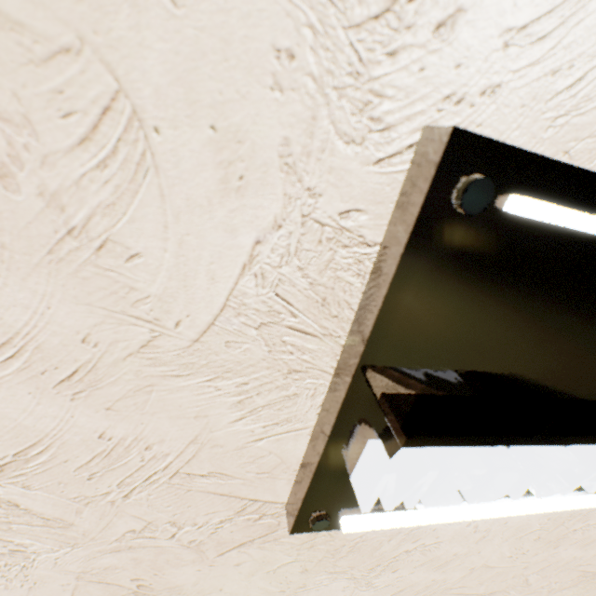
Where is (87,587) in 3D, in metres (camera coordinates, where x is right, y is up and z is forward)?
(-0.47, -0.64, 0.66)

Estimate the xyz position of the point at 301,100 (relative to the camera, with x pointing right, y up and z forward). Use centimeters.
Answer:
(0, 20, 30)

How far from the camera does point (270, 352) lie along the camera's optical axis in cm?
45

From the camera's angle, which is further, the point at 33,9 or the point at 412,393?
the point at 412,393

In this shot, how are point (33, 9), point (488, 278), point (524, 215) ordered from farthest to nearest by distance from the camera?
point (488, 278), point (524, 215), point (33, 9)

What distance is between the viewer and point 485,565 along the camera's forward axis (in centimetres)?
110

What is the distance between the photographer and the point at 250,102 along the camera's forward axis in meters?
0.29

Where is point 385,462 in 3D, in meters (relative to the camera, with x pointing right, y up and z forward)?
(0.14, -0.26, 0.47)

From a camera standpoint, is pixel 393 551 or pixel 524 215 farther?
pixel 393 551

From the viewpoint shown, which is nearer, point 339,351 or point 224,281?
point 224,281

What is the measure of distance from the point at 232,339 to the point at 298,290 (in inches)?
4.6

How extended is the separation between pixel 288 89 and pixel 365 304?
0.27 metres

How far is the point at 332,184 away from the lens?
345 mm

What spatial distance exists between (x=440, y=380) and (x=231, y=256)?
37 cm

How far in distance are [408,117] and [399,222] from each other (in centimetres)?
11

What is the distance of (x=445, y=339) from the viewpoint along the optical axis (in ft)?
1.39

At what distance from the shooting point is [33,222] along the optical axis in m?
0.31

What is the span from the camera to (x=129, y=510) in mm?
562

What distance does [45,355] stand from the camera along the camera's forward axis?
38 cm

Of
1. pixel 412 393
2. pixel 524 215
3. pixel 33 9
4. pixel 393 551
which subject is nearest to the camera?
pixel 33 9

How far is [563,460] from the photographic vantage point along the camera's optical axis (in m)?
0.57

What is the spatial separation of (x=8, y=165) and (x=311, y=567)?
1.08m

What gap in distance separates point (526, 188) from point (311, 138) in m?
0.25
